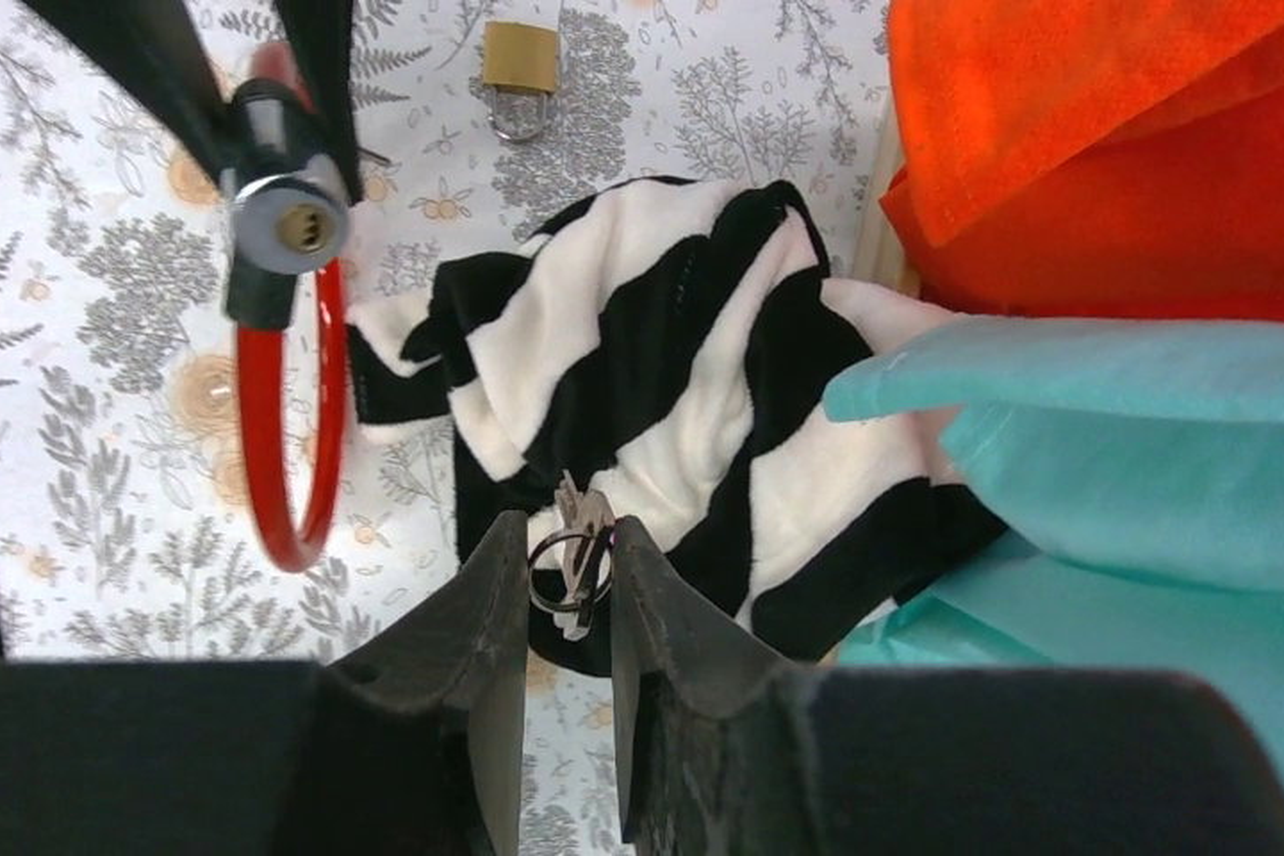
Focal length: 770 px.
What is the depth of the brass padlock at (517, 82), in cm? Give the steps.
True span ≈ 3.8 cm
Endpoints: (482, 82), (557, 82)
Span in the image = 557 − 482 = 75 px
Distance = focal length × true span ÷ span in the image = 770 × 3.8 ÷ 75 = 39.0 cm
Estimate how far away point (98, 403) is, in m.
0.36
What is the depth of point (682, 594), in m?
0.10
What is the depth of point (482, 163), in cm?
39.6
